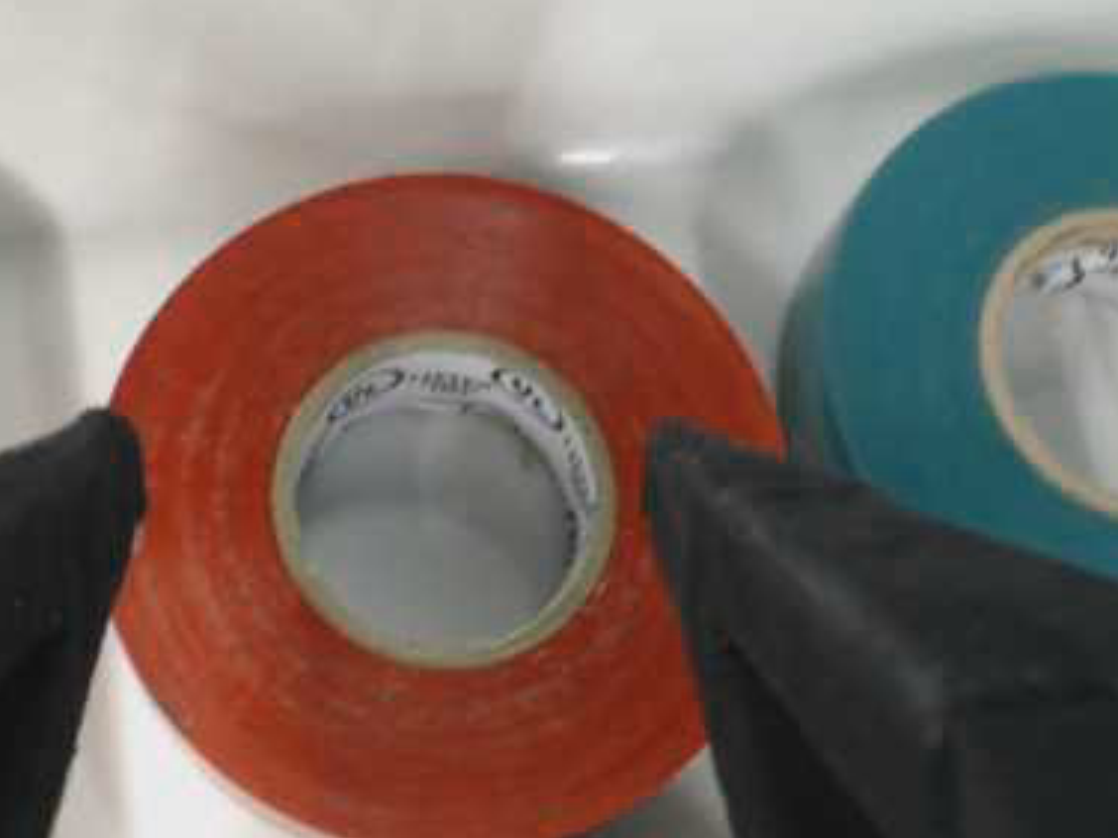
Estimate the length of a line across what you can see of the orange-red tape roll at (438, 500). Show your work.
Physical size ~ 7.2 cm
Opposite edges: (336, 836), (509, 184)
Size in pixels = sqrt((509 - 336)**2 + (836 - 184)**2) = 675 px
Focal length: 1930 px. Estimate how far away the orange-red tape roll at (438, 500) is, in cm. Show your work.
Depth = focal length * physical size / size in pixels = 1930 * 7.2 / 675 = 20.6 cm
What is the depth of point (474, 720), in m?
0.192
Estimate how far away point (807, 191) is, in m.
0.237
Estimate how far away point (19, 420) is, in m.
0.219
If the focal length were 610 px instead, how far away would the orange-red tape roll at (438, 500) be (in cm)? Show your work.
Depth = focal length * physical size / size in pixels = 610 * 7.2 / 675 = 6.5 cm
